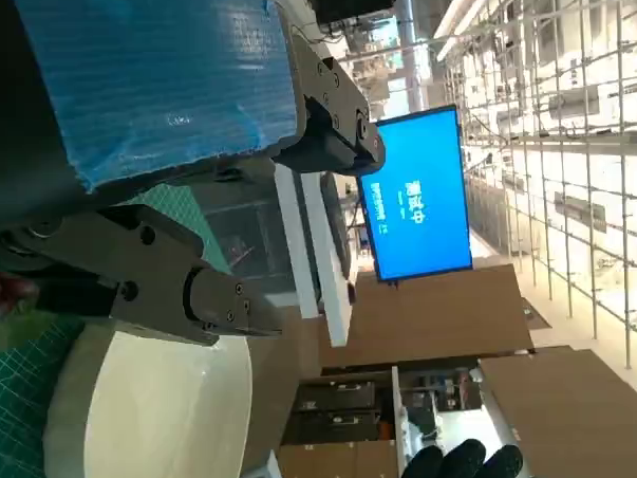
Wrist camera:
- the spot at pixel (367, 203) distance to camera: 1395 millimetres.
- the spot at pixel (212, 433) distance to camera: 449 millimetres.
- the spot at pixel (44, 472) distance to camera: 253 millimetres.
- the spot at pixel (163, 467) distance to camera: 377 millimetres.
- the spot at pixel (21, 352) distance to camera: 247 millimetres.
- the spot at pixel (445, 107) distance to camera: 1263 millimetres.
